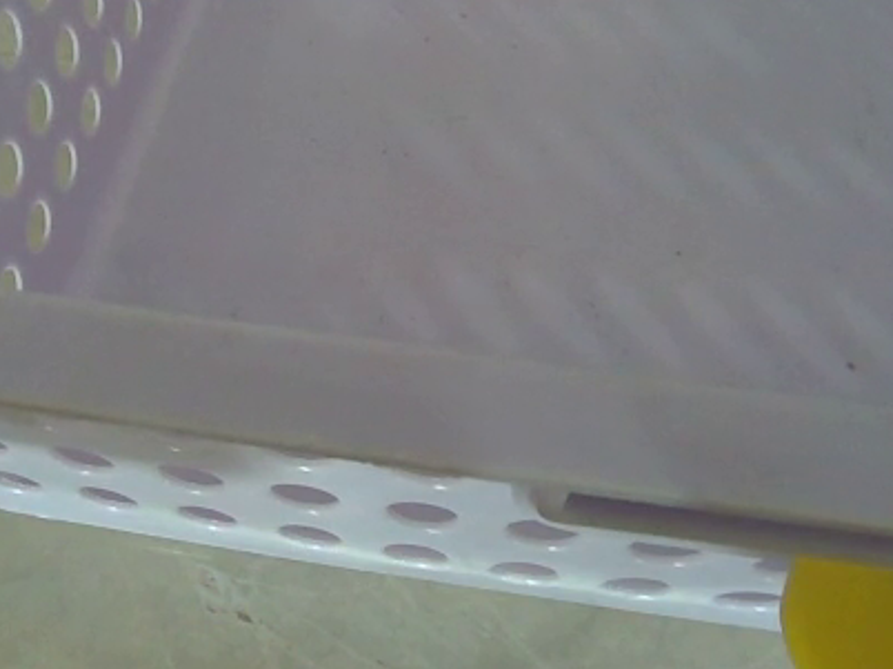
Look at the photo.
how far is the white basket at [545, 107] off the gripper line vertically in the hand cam Up: 1.4 cm.
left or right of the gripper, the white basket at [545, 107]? Right.
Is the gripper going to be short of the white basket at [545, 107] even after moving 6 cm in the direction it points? Yes.
